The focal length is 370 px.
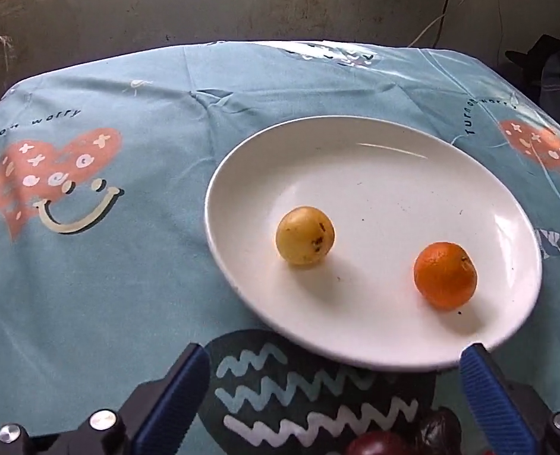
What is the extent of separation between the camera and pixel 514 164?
34.1cm

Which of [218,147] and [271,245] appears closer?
[271,245]

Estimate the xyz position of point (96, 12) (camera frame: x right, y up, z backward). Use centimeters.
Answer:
(-51.6, 57.8, -77.2)

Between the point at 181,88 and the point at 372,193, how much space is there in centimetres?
25.9

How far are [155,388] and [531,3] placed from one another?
60.04 inches

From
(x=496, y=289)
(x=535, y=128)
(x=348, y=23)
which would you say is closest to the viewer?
(x=496, y=289)

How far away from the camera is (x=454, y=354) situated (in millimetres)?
172

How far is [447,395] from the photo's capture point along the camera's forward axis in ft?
0.612

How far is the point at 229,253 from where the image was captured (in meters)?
0.224

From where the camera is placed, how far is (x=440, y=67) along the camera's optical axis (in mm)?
531

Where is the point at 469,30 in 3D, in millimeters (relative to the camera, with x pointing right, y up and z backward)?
(611, 686, -988)

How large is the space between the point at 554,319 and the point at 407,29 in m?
1.082

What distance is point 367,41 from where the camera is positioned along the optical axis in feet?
3.367

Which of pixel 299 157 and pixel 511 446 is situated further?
pixel 299 157

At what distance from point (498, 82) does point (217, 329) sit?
588 mm

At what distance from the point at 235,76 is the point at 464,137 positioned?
0.281 meters

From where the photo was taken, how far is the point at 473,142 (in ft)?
1.153

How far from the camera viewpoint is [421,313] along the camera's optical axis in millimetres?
220

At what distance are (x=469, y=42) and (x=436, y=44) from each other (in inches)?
5.62

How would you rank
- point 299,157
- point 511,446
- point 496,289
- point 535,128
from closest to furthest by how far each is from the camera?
point 511,446 → point 496,289 → point 299,157 → point 535,128

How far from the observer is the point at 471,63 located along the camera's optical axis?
22.23 inches

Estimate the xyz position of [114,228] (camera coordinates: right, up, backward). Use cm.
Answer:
(-12.5, 0.1, -25.5)
